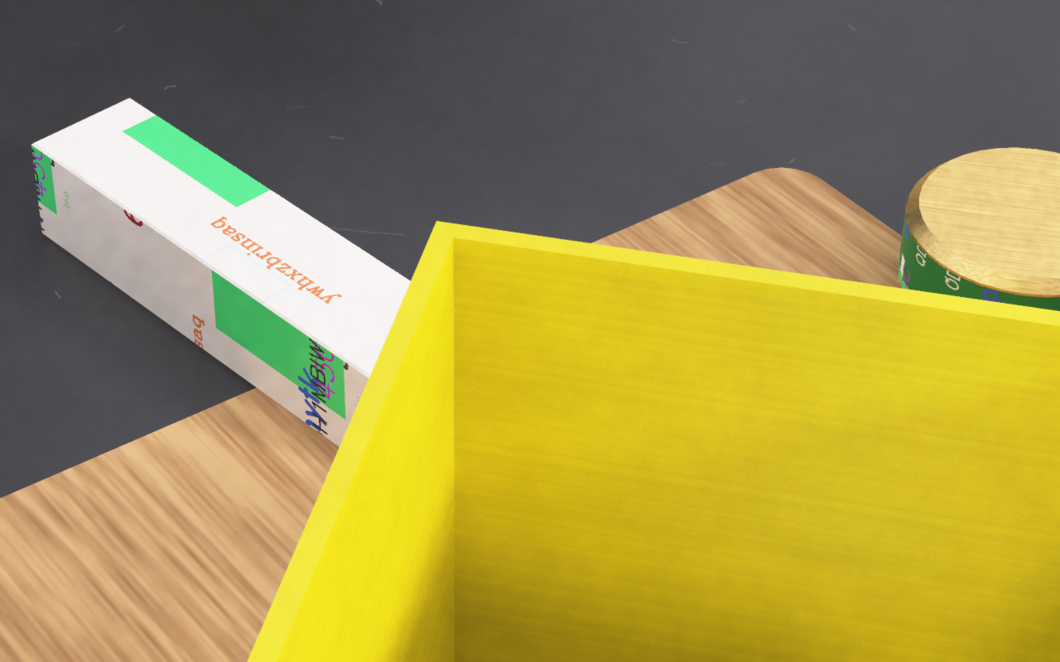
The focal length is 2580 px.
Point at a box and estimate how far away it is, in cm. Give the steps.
Location: (220, 259)
Opposite edges: (166, 321), (263, 186)
Size in the image = √((263 − 166)² + (321 − 186)²) = 166 px
Physical size ≈ 5.7 cm
Depth = focal length × physical size ÷ size in the image = 2580 × 5.7 ÷ 166 = 88.6 cm
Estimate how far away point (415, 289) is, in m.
0.629
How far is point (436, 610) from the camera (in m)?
0.699
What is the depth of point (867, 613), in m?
0.692
